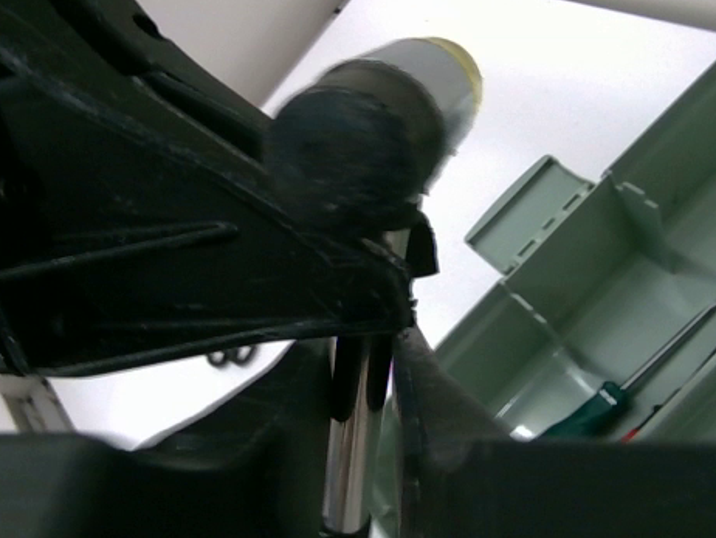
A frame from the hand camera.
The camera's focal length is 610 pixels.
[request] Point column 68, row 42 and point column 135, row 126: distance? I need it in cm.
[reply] approx. 2.1 cm
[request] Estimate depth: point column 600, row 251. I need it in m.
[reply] approx. 0.438 m
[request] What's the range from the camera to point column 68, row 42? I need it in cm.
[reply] approx. 11.2 cm
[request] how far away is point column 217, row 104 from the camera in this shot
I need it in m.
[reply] approx. 0.122 m
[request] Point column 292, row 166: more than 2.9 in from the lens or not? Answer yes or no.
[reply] yes
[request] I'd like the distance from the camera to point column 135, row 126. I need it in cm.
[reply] approx. 11.0 cm
